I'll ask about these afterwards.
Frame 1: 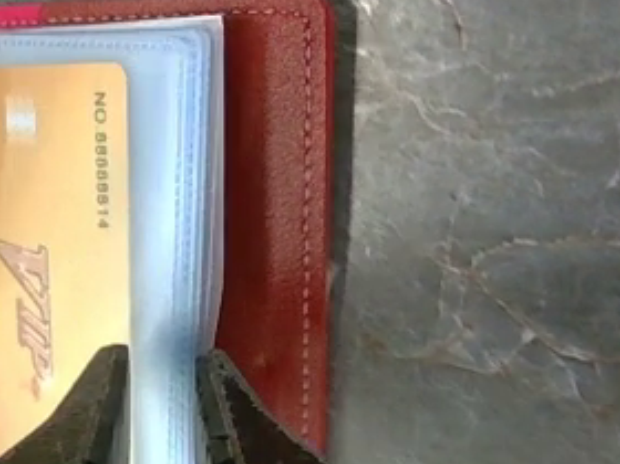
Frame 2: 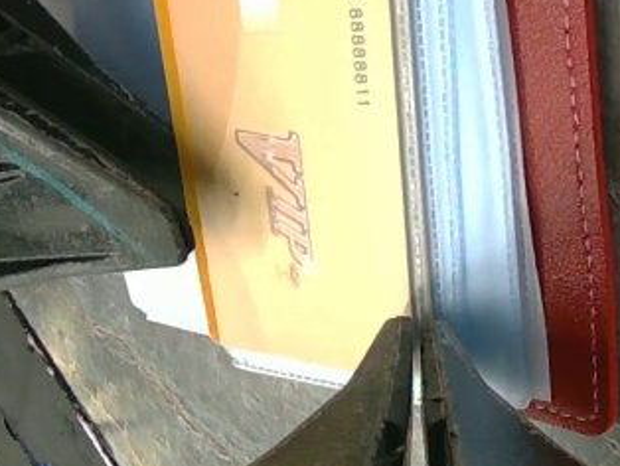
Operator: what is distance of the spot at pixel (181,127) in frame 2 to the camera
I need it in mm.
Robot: The camera is separated from the spot at pixel (181,127) in frame 2 by 175 mm.
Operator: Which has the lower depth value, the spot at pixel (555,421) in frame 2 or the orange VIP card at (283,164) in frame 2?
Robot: Between the spot at pixel (555,421) in frame 2 and the orange VIP card at (283,164) in frame 2, the lens is nearest to the spot at pixel (555,421) in frame 2.
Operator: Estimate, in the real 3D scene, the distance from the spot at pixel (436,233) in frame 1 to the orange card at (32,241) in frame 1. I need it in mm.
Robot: Going straight from the spot at pixel (436,233) in frame 1 to the orange card at (32,241) in frame 1 covers 76 mm.
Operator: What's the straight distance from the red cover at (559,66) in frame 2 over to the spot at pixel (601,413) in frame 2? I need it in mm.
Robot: Straight-line distance, the red cover at (559,66) in frame 2 to the spot at pixel (601,413) in frame 2: 59 mm.
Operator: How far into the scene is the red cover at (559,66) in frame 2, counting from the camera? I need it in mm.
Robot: The distance from the camera to the red cover at (559,66) in frame 2 is 116 mm.
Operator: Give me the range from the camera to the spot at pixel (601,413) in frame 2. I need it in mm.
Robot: Along the camera's viewing axis, the spot at pixel (601,413) in frame 2 is 126 mm out.
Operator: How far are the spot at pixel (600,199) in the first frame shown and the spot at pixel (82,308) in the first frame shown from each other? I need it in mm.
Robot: Taking depth into account, the spot at pixel (600,199) in the first frame shown and the spot at pixel (82,308) in the first frame shown are 91 mm apart.
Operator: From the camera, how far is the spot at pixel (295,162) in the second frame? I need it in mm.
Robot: The camera is separated from the spot at pixel (295,162) in the second frame by 155 mm.
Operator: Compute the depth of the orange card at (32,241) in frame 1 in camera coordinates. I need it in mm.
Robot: By my estimate, the orange card at (32,241) in frame 1 is 164 mm from the camera.
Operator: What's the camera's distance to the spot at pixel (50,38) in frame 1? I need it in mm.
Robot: The spot at pixel (50,38) in frame 1 lies at roughly 156 mm from the camera.
